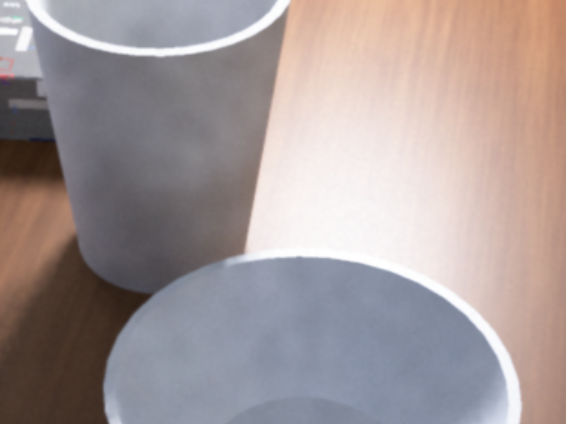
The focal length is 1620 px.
The surface at (76, 200) and the bowl at (311, 408) sit about 10.1 centimetres from each other.
The picture puts the bowl at (311, 408) at a depth of 48.0 centimetres.
The estimated distance from the surface at (39, 138) to the surface at (280, 389) is 15.4 centimetres.
Of the pair the surface at (303, 387) and the surface at (498, 141), the one farther out is the surface at (498, 141).
The distance from the camera to the surface at (39, 138) is 58.3 centimetres.
The depth of the surface at (303, 200) is 56.3 centimetres.
Seen from the camera, the surface at (377, 338) lies at a depth of 48.2 centimetres.
Along the camera's viewing axis, the surface at (280, 389) is 48.3 centimetres out.
